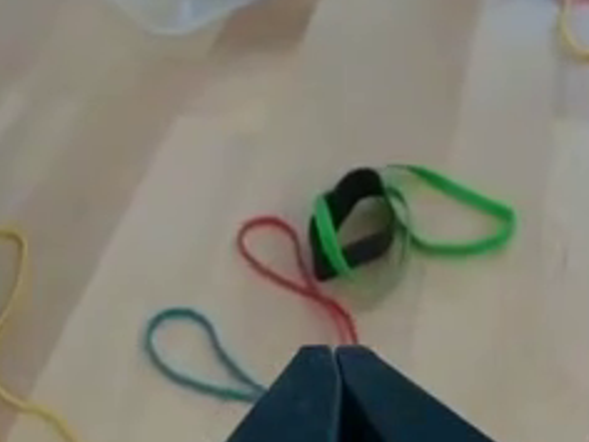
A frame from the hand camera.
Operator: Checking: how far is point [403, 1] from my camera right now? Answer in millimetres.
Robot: 492 mm
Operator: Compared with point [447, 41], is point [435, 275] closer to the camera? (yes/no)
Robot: Yes
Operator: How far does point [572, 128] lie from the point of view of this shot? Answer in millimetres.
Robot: 425 mm
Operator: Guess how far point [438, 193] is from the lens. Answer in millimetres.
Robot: 392 mm
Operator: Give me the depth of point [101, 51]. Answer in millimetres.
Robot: 451 mm
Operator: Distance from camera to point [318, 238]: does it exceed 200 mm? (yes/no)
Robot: Yes
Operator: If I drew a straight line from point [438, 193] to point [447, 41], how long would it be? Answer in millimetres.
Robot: 119 mm
